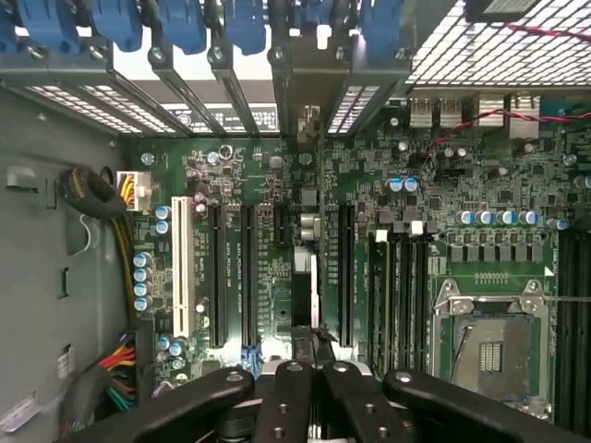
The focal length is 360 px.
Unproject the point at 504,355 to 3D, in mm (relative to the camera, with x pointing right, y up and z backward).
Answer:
(137, -85, -235)

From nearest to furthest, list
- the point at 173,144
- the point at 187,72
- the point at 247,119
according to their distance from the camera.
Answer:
the point at 187,72 < the point at 247,119 < the point at 173,144

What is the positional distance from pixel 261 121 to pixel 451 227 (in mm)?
137

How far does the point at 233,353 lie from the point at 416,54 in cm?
19.8

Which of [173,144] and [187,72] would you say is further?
[173,144]

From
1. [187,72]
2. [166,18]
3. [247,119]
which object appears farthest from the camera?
[247,119]

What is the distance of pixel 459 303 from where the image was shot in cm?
23.1

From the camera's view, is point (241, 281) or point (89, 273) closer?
point (89, 273)

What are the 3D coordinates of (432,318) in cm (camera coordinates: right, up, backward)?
(8.9, -6.0, -23.4)

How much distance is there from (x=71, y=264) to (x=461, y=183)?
0.753ft

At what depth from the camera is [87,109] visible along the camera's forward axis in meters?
0.17

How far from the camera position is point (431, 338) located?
23.5cm

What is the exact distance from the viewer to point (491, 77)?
18.4 cm

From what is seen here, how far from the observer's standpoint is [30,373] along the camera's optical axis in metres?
0.15

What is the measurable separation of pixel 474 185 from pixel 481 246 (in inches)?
1.55

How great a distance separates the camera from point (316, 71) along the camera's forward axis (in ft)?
0.41

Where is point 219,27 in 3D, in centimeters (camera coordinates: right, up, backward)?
(-2.4, 6.4, -11.7)

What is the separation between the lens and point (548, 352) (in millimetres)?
235

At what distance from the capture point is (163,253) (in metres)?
0.23

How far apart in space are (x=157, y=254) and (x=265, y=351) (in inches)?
3.66

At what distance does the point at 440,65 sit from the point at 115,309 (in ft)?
0.73

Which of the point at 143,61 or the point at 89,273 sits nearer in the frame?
the point at 143,61

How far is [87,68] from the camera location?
12.2cm
